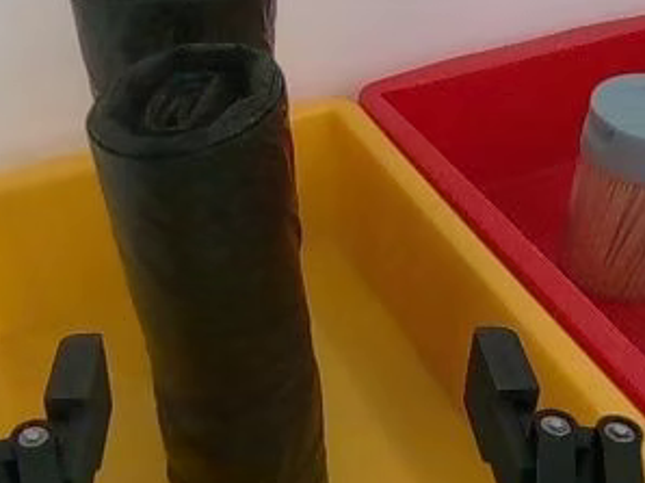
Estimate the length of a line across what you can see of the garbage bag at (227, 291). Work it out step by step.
Physical size ~ 4.5 cm
Opposite edges: (136, 303), (301, 282)
Size in the image = sqrt((301 - 136)**2 + (303 - 282)**2) = 166 px
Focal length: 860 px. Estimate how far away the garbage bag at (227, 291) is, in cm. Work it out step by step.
Depth = focal length * physical size / size in the image = 860 * 4.5 / 166 = 23.3 cm
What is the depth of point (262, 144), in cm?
20.1
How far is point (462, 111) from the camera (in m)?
0.422
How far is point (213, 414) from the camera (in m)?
0.243
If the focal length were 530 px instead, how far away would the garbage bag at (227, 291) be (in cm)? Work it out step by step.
Depth = focal length * physical size / size in the image = 530 * 4.5 / 166 = 14.4 cm
